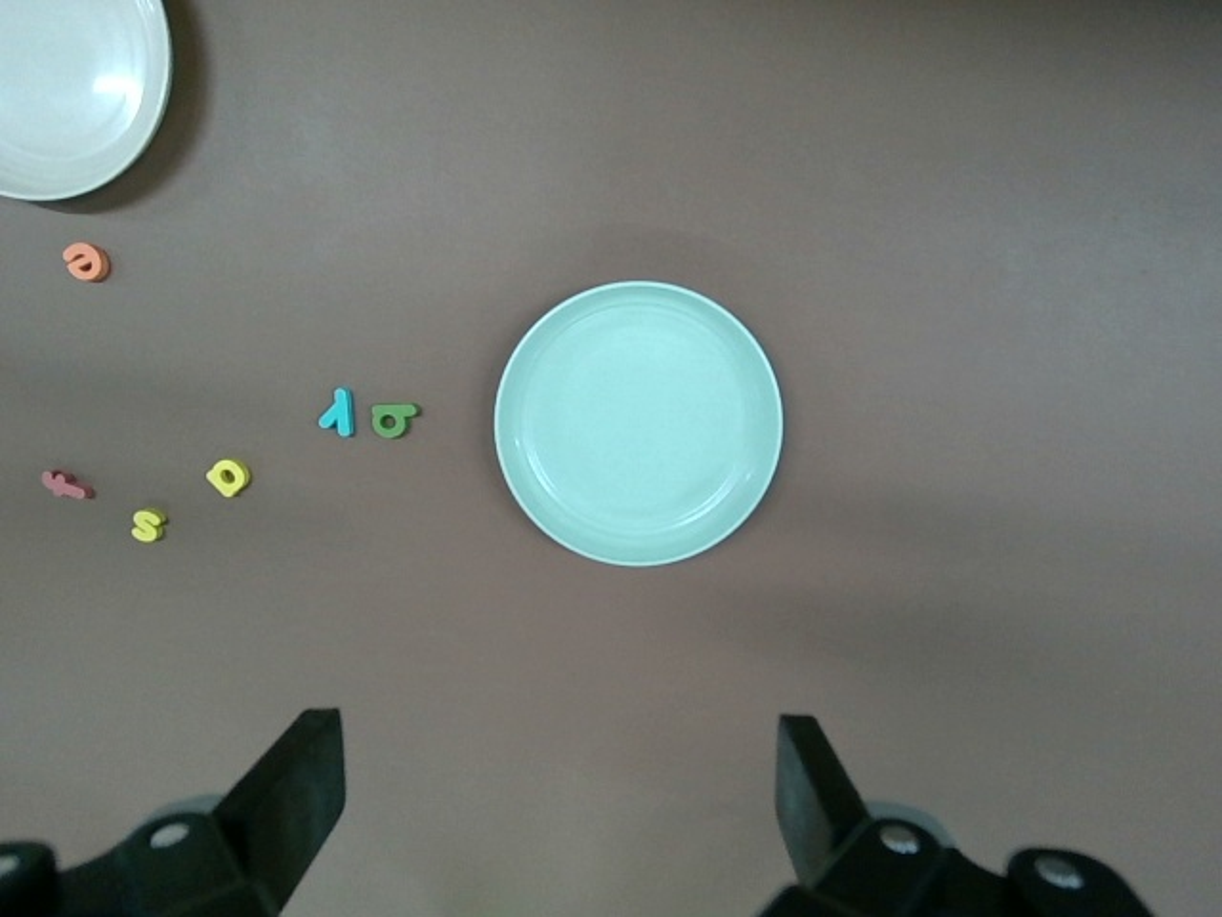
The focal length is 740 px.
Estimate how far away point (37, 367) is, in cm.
54.0
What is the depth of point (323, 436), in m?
0.544
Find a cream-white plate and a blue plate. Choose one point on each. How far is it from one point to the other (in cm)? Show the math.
Cream-white plate: at (83, 62), depth: about 48.6 cm
Blue plate: at (638, 400), depth: about 52.7 cm
Difference in the image plane: about 43.1 cm
Depth difference = 52.7 - 48.6 = 4.1 cm
Straight-line distance = sqrt(difference in the image plane^2 + depth difference^2) = sqrt(43.1^2 + 4.1^2) = 43.3 cm
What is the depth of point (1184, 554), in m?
0.540
